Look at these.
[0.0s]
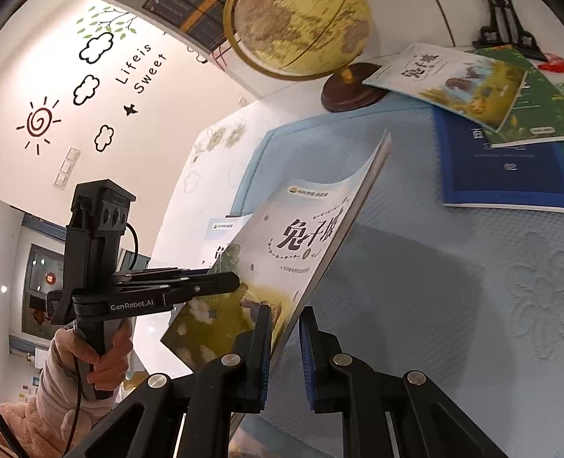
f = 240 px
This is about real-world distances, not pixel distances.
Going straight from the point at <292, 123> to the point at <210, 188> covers 23.8cm.
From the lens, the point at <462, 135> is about 19.6cm away.
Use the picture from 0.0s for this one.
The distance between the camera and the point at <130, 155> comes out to 122.8cm.
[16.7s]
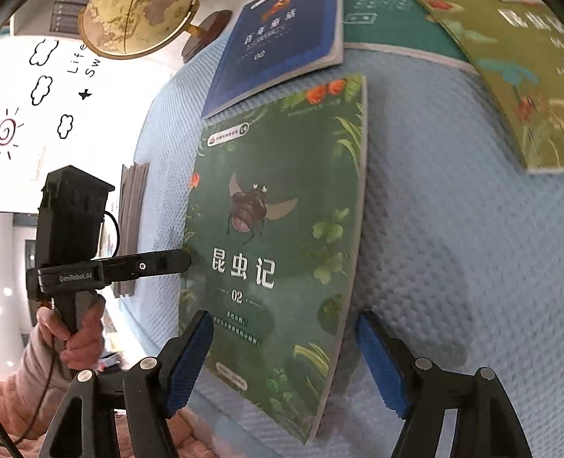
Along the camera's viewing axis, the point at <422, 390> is 5.1cm out.
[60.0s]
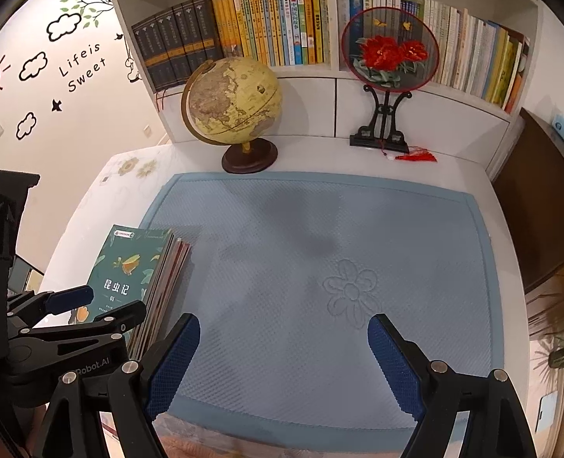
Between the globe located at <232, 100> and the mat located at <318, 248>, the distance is 27.8cm.
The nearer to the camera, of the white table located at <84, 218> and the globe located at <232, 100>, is the globe.
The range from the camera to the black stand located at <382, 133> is 50.2cm.
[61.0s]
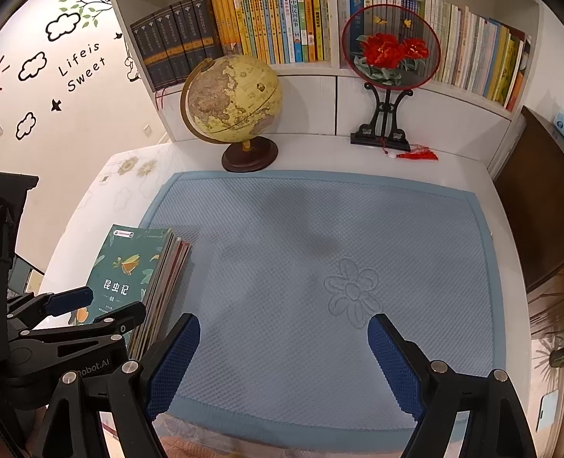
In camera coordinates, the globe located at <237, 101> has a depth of 34.5cm.
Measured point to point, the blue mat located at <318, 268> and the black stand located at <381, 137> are 36.4cm apart.
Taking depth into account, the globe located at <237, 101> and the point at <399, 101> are 33.5cm apart.
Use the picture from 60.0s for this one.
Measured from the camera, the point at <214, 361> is 29.2cm away.
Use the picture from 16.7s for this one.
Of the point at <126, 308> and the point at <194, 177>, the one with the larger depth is the point at <126, 308>.
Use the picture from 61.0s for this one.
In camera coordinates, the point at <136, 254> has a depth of 34.4cm.
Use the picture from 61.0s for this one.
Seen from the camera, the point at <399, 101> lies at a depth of 42.0cm.
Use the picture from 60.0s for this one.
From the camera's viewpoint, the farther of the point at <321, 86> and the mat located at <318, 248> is the point at <321, 86>.
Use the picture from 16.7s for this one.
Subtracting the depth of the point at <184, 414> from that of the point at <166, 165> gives 7.5cm.
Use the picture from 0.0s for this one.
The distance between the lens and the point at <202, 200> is 52.9cm.
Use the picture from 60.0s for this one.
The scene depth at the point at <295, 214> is 42.8cm.
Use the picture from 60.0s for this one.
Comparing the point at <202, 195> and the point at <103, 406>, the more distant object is the point at <202, 195>.
